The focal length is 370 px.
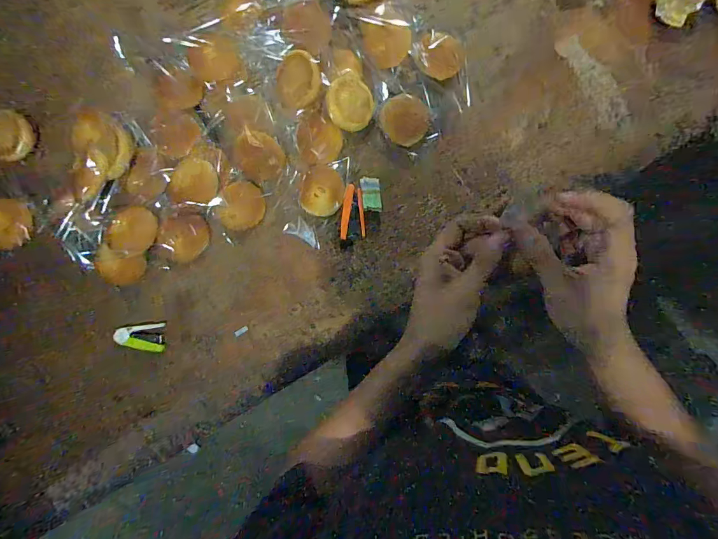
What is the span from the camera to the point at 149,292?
70.6 cm

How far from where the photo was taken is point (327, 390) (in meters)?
0.662

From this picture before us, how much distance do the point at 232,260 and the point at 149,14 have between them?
0.533m

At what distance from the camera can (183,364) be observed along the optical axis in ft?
2.248

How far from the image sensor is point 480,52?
2.360 ft

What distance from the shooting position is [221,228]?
0.701 meters

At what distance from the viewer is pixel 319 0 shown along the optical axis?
0.683m

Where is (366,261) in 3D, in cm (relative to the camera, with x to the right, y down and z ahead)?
(1.5, -1.5, 69.5)

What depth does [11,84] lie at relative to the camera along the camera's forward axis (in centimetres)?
64.4

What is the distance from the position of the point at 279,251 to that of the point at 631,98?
727 mm

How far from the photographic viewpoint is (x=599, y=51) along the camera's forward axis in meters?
0.722

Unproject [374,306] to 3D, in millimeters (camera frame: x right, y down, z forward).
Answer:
(29, 68, 692)

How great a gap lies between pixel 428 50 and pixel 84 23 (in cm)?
64.6

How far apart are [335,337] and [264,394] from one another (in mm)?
158

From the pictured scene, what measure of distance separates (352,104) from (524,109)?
0.332m

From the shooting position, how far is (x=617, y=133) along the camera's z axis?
0.700m

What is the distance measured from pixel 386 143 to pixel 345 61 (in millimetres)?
176

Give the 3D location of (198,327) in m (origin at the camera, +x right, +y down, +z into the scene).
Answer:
(-0.299, 0.109, 0.698)
